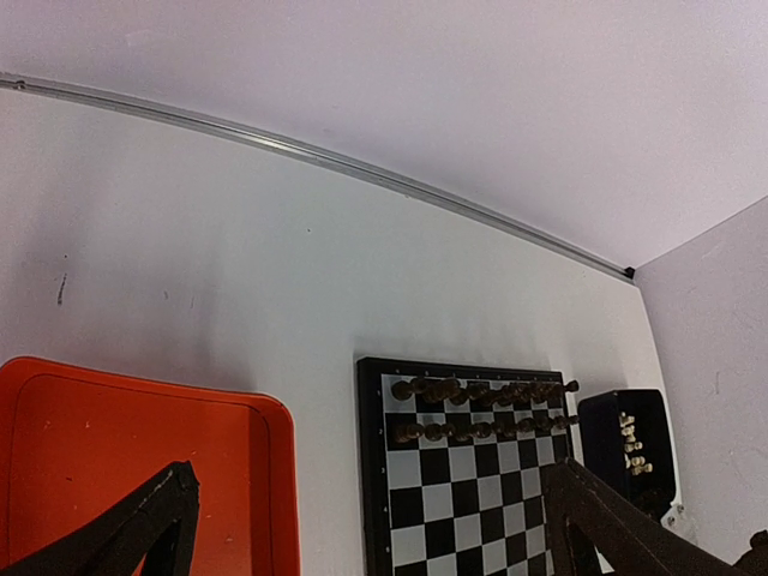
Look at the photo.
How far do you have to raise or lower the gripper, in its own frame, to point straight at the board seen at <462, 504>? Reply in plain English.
I'd say 22.5 cm down.
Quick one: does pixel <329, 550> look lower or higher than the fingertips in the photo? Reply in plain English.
Pixel <329, 550> is lower in the photo.
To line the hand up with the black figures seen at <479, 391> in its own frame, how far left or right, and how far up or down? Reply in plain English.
The gripper should go 9.0 cm right and 14.0 cm down.
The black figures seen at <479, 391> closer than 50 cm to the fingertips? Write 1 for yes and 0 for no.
1
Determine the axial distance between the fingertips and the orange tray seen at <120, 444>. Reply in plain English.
Still 9.0 cm.
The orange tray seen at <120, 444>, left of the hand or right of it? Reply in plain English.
Left!
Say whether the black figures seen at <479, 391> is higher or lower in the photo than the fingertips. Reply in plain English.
The black figures seen at <479, 391> is higher in the photo.
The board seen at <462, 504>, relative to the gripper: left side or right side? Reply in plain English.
Right!
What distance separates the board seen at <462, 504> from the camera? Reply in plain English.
That's 31.6 cm.
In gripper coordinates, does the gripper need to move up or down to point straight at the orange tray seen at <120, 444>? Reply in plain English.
For pointing at the orange tray seen at <120, 444>, the required vertical shift in the gripper frame is down.
